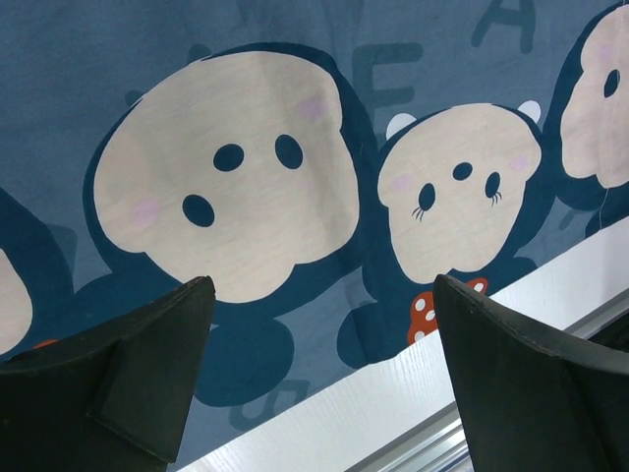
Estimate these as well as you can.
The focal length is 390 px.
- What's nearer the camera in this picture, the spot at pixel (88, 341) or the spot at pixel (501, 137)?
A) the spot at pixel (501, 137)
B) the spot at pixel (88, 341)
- B
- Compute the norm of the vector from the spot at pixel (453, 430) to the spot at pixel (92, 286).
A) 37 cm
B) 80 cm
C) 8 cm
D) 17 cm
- A
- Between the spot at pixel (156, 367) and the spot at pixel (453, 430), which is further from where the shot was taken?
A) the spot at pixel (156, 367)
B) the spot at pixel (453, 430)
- B
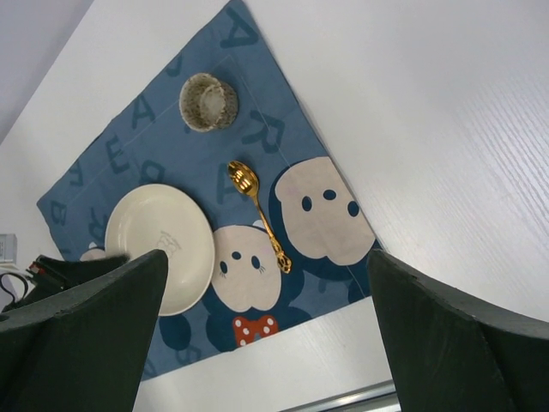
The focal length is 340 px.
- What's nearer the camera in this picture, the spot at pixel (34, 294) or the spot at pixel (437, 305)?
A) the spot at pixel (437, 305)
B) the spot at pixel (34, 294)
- A
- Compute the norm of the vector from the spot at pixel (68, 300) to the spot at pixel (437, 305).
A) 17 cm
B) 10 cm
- B
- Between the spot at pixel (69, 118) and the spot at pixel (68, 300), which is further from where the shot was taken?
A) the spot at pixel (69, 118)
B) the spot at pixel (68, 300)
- A
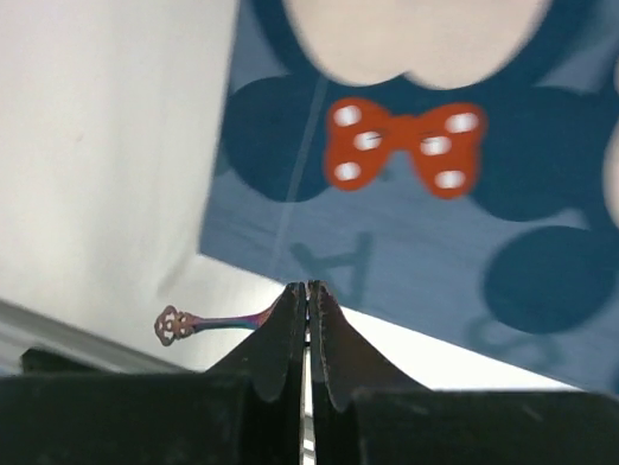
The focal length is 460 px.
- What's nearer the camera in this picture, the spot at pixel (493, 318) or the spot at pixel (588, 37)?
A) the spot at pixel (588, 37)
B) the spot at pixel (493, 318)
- A
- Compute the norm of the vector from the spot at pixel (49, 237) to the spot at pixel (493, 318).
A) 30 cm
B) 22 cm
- A
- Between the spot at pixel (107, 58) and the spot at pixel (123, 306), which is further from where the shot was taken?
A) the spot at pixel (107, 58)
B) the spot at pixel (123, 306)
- B
